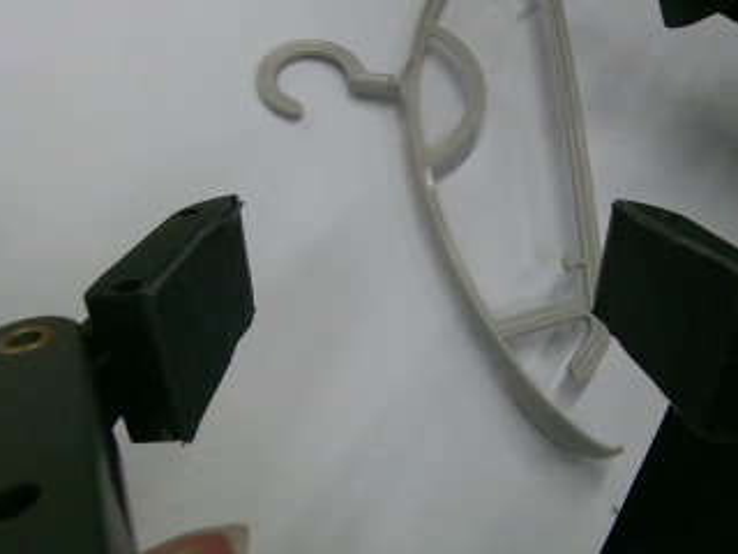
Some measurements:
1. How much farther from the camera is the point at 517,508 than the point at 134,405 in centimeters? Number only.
12.9
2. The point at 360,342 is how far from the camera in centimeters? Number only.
23.4
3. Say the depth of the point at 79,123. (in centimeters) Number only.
27.1
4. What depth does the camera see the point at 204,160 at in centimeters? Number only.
27.0
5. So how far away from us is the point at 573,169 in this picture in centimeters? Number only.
30.1
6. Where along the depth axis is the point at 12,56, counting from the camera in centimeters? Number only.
28.6
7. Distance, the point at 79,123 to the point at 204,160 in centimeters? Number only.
6.8
